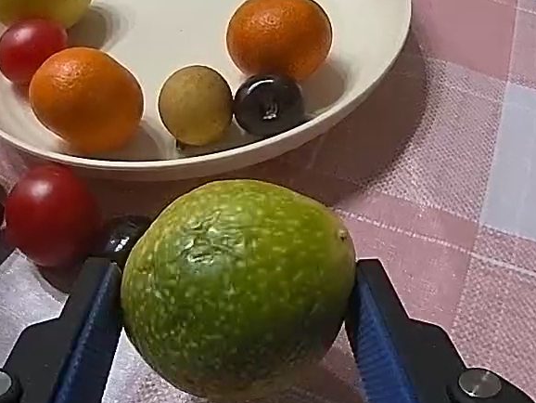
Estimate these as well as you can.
deeper object, the cherry tomato seen at x=28, y=41 vs the orange seen at x=84, y=95:
cherry tomato
closest between the tan round fruit seen at x=197, y=95 and the red tomato seen at x=54, y=221:
red tomato
the orange seen at x=84, y=95 width estimate (centimeters):
4.1
